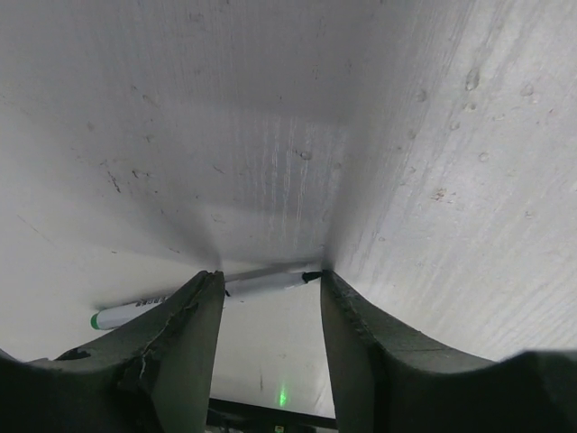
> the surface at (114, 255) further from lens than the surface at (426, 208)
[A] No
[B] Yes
B
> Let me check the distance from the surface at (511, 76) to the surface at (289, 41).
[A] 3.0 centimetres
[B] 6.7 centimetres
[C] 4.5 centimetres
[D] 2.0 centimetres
C
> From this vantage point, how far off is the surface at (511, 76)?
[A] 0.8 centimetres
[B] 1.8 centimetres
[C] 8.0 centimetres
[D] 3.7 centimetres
C
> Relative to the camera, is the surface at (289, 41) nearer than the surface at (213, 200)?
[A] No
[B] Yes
B
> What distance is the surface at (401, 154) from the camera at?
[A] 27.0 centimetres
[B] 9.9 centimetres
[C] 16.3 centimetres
B
